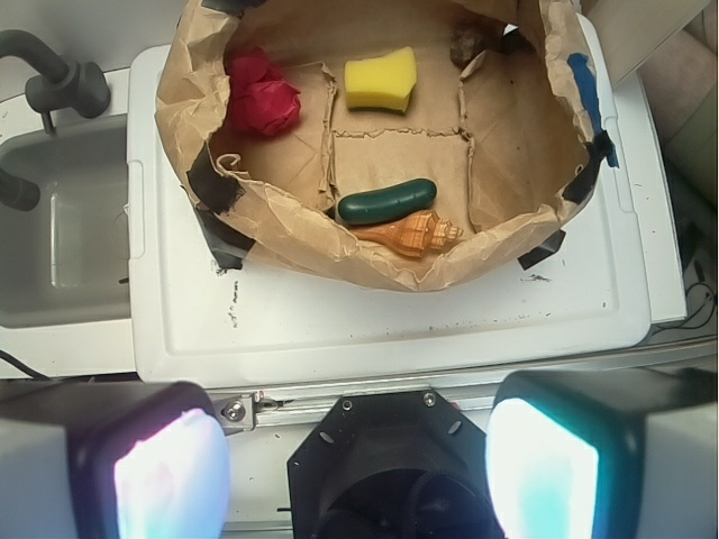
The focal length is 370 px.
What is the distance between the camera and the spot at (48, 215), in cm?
approx. 39.4 centimeters

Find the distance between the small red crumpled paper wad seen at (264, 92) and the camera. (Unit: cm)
approx. 25.5 centimeters

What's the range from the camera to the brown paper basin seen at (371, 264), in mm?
approx. 164 millimeters

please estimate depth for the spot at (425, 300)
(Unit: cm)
approx. 28.4 centimeters

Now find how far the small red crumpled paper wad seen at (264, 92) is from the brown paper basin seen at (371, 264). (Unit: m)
approx. 0.168 meters

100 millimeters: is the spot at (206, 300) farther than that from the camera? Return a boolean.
true

